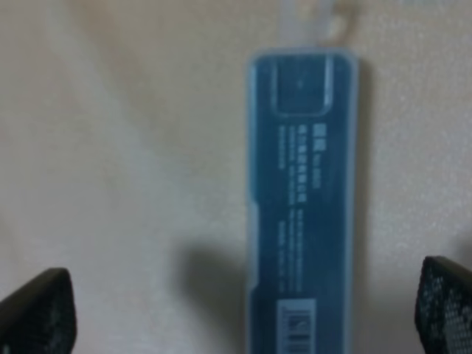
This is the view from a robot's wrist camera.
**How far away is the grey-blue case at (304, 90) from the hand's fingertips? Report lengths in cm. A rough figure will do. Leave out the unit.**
6

